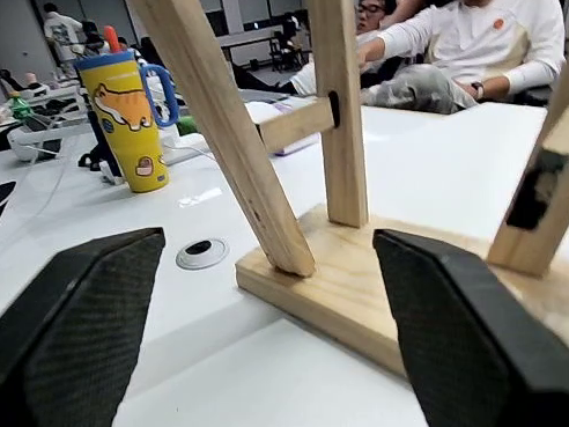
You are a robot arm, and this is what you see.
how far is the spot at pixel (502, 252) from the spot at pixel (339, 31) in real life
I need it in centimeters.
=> Approximately 19.6 centimeters
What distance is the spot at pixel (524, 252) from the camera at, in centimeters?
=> Approximately 24.1 centimeters
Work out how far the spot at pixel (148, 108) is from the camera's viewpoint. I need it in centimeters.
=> Approximately 54.6 centimeters
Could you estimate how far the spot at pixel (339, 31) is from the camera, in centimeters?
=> Approximately 26.7 centimeters
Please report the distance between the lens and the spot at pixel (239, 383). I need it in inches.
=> Approximately 8.8 inches
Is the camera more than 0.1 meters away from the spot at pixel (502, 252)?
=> Yes
